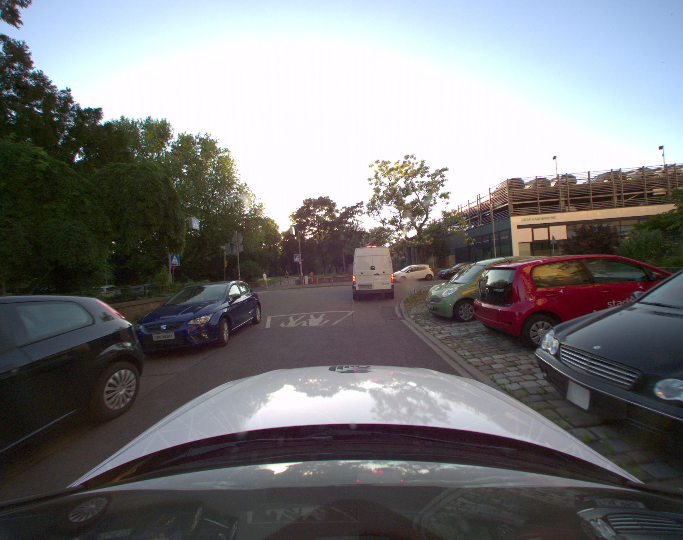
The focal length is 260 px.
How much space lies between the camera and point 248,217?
3066 cm

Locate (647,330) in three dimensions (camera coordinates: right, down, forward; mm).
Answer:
(2650, 539, 2250)

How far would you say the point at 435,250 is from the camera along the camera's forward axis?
122 feet

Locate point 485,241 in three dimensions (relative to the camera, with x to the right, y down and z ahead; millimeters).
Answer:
(17434, -3275, 31923)

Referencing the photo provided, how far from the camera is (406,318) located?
8070 millimetres

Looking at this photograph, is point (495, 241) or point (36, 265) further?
point (495, 241)

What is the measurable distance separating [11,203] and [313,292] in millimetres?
14461

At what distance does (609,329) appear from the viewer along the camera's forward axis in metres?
2.50

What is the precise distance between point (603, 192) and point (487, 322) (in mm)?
35628

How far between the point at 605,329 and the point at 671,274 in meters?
1.40

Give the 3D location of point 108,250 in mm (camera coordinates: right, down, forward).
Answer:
(-7404, -548, 7945)

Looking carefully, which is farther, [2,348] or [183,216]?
[183,216]

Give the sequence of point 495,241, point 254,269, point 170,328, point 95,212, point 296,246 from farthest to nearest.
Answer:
point 296,246 > point 254,269 > point 495,241 > point 95,212 > point 170,328

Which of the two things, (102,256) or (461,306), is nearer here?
(461,306)

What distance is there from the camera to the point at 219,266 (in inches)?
1227

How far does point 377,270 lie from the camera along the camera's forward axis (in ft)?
38.8

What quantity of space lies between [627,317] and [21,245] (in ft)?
37.8

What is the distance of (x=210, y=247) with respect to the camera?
35894mm

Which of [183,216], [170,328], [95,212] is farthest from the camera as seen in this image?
[183,216]

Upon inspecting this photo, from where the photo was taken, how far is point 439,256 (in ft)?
122

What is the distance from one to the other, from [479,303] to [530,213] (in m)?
27.9

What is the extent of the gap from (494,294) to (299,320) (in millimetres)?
5697

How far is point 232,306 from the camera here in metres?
6.15
